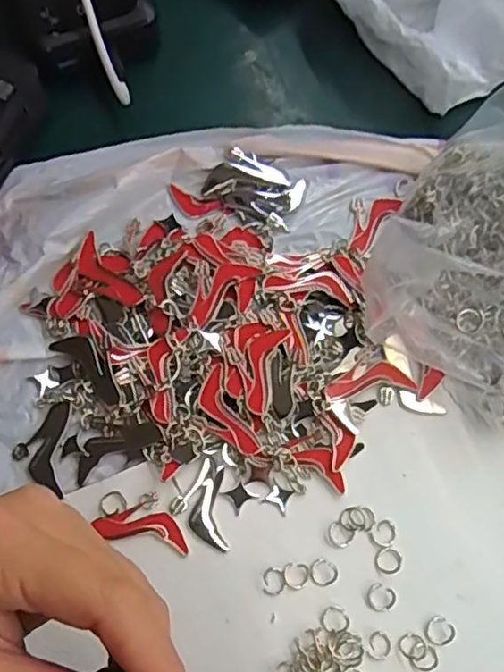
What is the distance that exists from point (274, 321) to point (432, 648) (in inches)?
6.91

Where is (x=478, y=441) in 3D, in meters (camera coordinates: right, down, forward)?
(0.114, 0.055, 0.306)

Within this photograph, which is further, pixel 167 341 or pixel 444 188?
pixel 444 188

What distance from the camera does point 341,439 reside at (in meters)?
0.297

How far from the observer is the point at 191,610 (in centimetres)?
26.4

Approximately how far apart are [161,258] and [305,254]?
76 mm

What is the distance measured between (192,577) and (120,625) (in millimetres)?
127

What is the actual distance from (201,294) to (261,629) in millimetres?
167

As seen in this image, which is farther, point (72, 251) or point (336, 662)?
point (72, 251)

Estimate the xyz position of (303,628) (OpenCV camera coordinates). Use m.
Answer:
(0.024, 0.135, 0.262)

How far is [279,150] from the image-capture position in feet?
1.190

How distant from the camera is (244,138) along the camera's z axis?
362 millimetres

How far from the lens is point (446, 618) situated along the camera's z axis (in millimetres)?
268

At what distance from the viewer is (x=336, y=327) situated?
321 millimetres

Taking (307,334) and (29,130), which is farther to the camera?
(29,130)

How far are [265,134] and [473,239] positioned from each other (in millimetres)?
126

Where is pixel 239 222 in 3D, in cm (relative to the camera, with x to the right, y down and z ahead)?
(-0.7, -5.7, 34.7)

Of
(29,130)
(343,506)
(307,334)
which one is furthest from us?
(29,130)

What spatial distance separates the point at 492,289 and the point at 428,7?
0.162 metres

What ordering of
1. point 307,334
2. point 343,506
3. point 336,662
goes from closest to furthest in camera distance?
point 336,662
point 343,506
point 307,334

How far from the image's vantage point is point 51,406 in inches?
11.82

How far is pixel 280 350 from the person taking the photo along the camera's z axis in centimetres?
31.1

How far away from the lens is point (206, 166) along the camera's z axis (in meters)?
0.355
